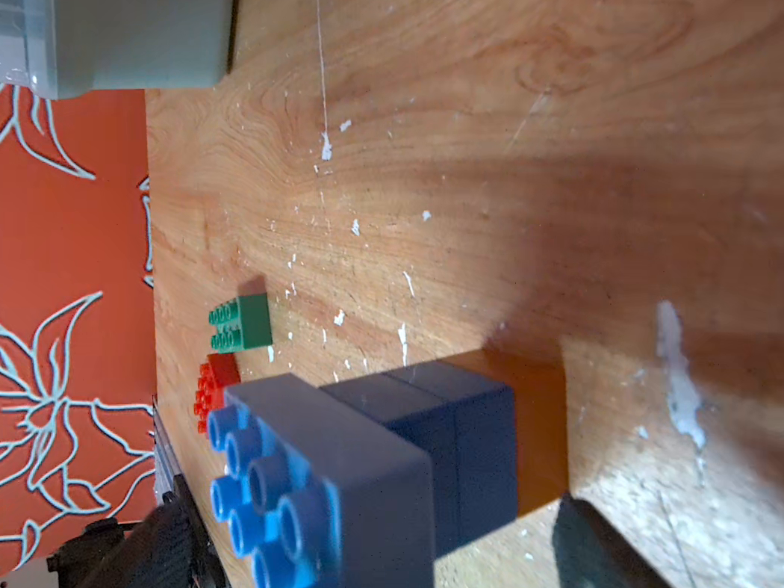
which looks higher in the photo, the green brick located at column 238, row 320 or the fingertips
the green brick located at column 238, row 320
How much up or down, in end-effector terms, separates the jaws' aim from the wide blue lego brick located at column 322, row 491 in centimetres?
1.6 up
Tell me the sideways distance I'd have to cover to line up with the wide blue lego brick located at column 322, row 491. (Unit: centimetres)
0.8 to the left
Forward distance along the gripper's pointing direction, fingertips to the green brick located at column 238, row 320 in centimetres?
20.1
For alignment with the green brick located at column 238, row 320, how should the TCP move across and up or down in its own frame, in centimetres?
8.6 to the left and 9.6 down
